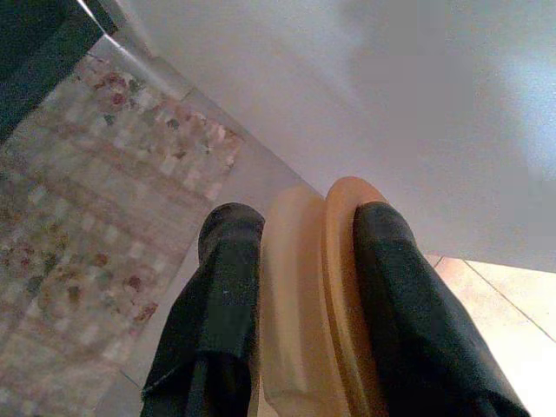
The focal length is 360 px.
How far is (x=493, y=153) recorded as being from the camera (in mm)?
210

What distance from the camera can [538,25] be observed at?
128mm

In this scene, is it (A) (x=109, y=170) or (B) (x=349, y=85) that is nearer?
(B) (x=349, y=85)

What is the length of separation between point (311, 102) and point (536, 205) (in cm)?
20.5

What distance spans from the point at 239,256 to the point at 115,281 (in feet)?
2.172

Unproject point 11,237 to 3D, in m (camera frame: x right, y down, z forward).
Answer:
(-0.492, 0.054, 0.629)

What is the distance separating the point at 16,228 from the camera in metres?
0.631

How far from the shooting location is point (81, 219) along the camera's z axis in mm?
641

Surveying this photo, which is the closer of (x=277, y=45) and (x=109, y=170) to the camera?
(x=277, y=45)

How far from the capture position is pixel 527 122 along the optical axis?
0.172 metres

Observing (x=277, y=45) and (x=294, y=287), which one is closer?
(x=294, y=287)

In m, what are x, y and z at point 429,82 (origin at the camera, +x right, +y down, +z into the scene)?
(0.084, -0.071, 0.196)

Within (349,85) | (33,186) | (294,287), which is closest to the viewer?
(294,287)

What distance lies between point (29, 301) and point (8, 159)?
26.3 cm

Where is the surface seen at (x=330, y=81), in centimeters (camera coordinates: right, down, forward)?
(3.9, -10.1, 27.8)

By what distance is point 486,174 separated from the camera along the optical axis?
0.233 meters

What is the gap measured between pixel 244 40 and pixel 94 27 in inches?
18.60

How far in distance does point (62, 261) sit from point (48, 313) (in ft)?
0.319

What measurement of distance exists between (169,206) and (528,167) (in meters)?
0.580

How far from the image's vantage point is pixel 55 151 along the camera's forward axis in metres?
0.645

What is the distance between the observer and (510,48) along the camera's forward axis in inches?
5.66

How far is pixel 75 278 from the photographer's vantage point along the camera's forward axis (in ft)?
2.084

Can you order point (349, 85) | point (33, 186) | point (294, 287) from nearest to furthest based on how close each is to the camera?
1. point (294, 287)
2. point (349, 85)
3. point (33, 186)
